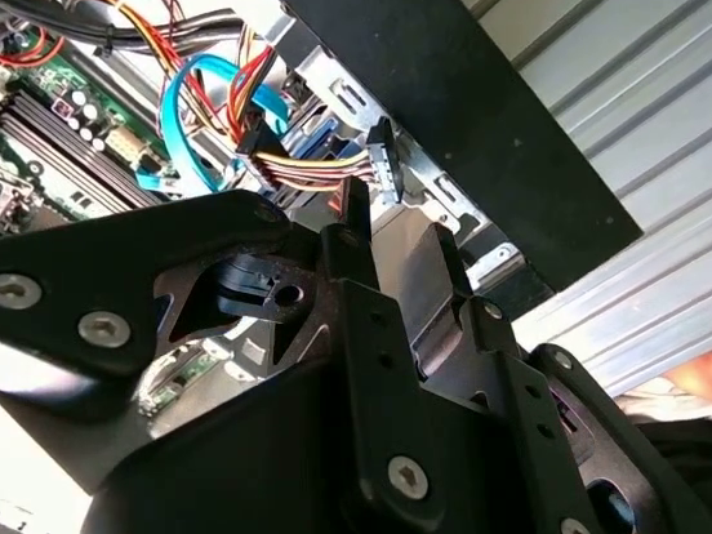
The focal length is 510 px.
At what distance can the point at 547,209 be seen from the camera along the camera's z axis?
0.17m

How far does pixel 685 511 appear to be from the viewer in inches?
3.38

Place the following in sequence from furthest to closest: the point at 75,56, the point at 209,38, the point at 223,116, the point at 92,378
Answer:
the point at 75,56 > the point at 223,116 > the point at 209,38 > the point at 92,378

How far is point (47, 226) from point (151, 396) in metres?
0.18

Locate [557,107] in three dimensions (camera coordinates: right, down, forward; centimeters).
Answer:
(12.9, -10.1, 32.3)

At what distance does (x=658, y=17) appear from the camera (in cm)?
28.9

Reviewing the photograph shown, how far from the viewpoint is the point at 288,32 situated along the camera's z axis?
15.1cm

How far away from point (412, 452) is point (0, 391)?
5.3 centimetres

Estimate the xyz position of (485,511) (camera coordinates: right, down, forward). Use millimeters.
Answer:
(19, 36, 74)

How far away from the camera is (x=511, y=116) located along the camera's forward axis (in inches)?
6.08

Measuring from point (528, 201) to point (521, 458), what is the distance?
0.360ft

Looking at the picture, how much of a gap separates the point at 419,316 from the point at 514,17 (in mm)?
234

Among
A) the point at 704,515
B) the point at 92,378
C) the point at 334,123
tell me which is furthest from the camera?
the point at 334,123

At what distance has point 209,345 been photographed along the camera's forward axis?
0.772 feet

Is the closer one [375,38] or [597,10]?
[375,38]

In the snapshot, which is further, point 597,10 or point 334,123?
point 597,10

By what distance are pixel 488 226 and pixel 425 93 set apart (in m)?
0.05

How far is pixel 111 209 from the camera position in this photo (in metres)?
0.36

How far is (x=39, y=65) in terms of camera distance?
31.0 cm

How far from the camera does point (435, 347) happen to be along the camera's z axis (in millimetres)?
126

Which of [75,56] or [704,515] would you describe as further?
[75,56]

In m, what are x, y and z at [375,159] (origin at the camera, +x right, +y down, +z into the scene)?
(0.006, -0.033, 0.155)

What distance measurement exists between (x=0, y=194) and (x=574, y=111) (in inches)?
15.56
